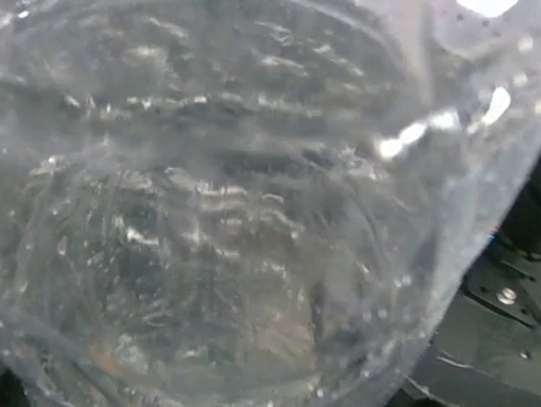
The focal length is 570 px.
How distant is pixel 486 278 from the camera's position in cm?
54.6

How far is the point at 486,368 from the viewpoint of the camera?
19.49 inches

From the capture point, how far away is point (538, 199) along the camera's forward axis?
0.518 meters

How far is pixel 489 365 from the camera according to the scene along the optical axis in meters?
0.496

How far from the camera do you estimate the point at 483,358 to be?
50.0cm
